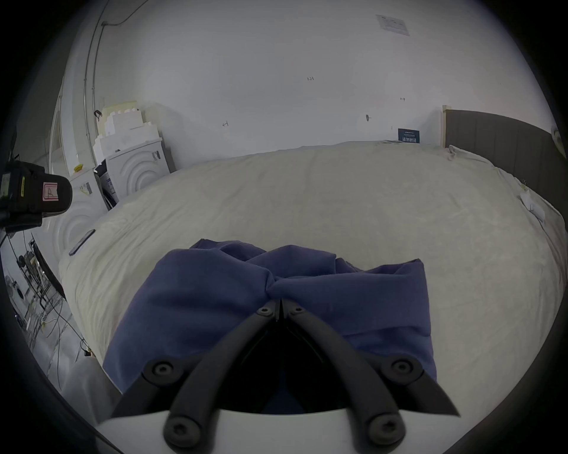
Which sits closer to the camera, the spot at pixel [277, 190] or the spot at pixel [392, 353], in this frame? the spot at pixel [392, 353]
Is it the spot at pixel [335, 126] or the spot at pixel [346, 313] that's closer to the camera? the spot at pixel [346, 313]
Hey, which is nearer the camera, the spot at pixel [325, 325] or the spot at pixel [269, 150]? the spot at pixel [325, 325]
i need the depth for the spot at pixel [282, 134] approximately 1015 mm
The spot at pixel [269, 150] and the spot at pixel [277, 190]: distance? approximately 891 mm
